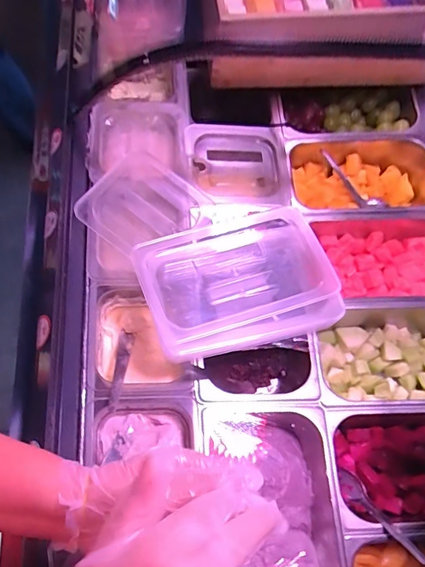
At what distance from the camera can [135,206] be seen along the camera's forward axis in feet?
2.302

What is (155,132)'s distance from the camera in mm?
848

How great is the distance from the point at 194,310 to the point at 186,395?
0.120 meters

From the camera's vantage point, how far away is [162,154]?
0.856m

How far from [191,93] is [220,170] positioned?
0.205m

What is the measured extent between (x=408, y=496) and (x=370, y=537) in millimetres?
125

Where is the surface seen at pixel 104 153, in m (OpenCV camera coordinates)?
(-0.199, -0.224, 0.801)

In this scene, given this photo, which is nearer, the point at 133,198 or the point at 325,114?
the point at 133,198

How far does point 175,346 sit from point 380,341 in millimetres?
363

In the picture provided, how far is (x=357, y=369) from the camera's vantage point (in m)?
0.700

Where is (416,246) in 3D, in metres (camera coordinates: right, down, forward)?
(0.348, -0.054, 0.807)

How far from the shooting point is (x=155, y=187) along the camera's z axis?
2.459 feet

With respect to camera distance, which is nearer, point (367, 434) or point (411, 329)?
point (367, 434)

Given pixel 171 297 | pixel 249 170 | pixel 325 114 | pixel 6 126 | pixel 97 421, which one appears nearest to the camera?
pixel 97 421

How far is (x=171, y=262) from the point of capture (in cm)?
63.1

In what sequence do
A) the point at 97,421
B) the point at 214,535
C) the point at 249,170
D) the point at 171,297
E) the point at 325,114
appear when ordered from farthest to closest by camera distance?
the point at 325,114 → the point at 249,170 → the point at 171,297 → the point at 97,421 → the point at 214,535

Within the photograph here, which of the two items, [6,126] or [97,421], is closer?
[97,421]

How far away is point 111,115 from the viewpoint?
2.693 feet

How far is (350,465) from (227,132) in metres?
0.598

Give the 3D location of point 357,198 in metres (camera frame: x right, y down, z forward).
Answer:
(0.262, -0.146, 0.865)

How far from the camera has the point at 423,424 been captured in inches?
25.95

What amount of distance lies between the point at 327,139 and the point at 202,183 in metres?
0.257

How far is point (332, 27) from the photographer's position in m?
0.830
